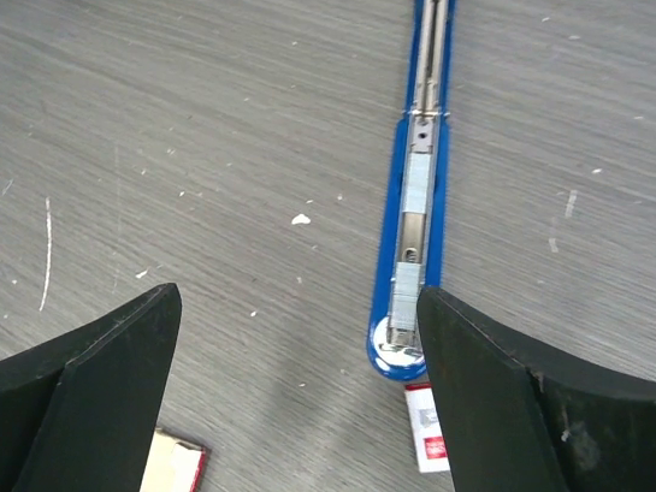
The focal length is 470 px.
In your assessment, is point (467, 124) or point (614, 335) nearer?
point (614, 335)

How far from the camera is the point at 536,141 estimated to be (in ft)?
0.925

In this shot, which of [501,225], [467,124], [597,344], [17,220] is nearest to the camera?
[597,344]

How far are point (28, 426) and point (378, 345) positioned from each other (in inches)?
7.88

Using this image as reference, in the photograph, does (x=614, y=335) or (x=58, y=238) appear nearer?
(x=614, y=335)

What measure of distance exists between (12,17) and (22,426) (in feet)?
1.434

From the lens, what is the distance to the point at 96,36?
1.166ft

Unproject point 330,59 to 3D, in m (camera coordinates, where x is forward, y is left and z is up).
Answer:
(0.319, -0.001, 0.126)

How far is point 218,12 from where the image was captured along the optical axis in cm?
34.4

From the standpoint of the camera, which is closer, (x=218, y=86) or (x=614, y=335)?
(x=614, y=335)

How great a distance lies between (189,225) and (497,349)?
240 mm

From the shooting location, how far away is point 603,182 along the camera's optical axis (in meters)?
0.270

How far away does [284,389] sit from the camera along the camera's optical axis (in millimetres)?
262

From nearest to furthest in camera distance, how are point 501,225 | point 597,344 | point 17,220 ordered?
point 597,344 → point 501,225 → point 17,220

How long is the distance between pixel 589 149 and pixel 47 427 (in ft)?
0.962

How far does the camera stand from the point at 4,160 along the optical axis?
1.097 ft

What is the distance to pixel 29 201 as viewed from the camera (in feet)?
1.053

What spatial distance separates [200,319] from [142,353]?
0.167 metres

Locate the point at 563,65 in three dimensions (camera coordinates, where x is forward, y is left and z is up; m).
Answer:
(0.293, -0.144, 0.110)

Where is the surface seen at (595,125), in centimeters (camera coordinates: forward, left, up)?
(27.9, -15.5, 7.0)

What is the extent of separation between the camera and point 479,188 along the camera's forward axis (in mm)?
279

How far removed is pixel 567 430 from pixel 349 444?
19.8cm

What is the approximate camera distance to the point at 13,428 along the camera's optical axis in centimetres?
6.4
